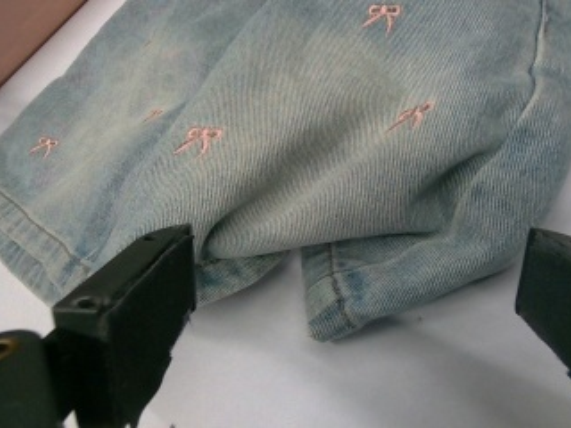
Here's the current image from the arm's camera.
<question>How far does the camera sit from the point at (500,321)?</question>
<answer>about 13 cm</answer>
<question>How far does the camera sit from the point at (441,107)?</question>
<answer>about 13 cm</answer>
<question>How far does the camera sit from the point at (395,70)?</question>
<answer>about 15 cm</answer>
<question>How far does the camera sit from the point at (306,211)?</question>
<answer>about 14 cm</answer>
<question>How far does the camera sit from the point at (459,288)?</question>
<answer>about 14 cm</answer>
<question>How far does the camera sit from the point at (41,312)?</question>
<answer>about 22 cm</answer>
